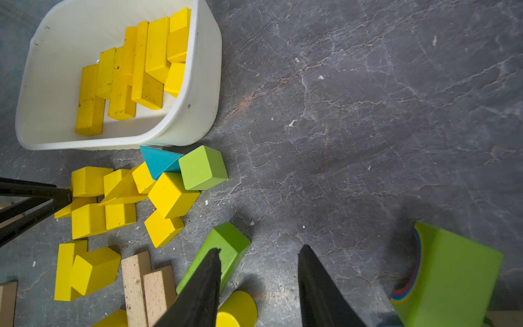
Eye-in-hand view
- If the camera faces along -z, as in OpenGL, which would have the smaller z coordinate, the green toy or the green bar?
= the green bar
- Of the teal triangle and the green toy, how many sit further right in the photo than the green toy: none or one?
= none
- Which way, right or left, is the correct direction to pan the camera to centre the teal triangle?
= left
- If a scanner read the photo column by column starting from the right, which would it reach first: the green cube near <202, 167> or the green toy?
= the green toy
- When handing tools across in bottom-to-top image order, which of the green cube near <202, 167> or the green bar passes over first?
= the green bar
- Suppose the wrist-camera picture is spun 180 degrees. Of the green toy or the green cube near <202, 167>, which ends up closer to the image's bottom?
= the green cube
